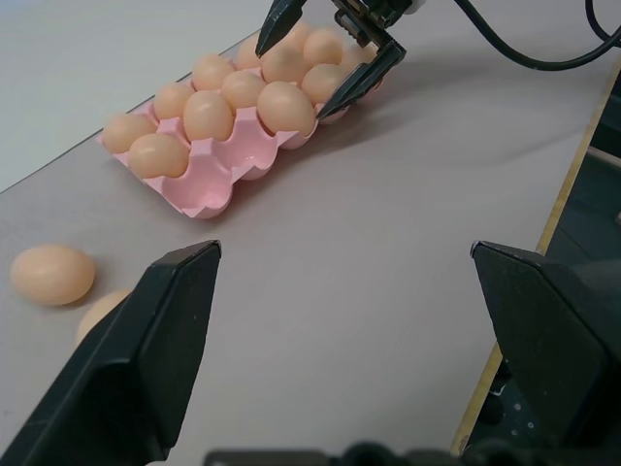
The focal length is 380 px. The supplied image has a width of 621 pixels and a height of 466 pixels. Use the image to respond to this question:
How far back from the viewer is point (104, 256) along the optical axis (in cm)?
26.4

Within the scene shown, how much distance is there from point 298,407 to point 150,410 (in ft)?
0.471

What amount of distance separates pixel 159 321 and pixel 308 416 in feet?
0.488

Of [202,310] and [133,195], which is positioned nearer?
[202,310]

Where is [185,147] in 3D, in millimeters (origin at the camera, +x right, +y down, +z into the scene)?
(-94, -66, 287)

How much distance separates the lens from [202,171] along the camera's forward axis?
28.0cm

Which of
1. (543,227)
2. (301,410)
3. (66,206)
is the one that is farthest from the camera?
(66,206)

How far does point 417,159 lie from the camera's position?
11.77 inches

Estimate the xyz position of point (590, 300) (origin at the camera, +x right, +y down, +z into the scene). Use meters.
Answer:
(0.051, 0.012, 0.068)

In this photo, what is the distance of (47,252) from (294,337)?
158mm

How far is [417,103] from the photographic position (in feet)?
1.128

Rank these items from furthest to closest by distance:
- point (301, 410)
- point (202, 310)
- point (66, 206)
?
point (66, 206) > point (301, 410) > point (202, 310)

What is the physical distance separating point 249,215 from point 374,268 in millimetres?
98

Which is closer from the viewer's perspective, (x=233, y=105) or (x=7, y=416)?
(x=7, y=416)

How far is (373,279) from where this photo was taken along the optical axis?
9.28 inches

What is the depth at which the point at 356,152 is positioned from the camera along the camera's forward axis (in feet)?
1.021

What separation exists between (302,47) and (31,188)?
0.876ft

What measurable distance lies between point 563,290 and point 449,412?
0.140m

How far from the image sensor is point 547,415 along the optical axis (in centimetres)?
7.3

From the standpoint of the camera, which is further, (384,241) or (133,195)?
(133,195)

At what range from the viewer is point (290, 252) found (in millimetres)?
253

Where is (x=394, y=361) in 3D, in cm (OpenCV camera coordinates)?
(4.5, 6.8, 20.3)

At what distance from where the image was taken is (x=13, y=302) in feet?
0.805
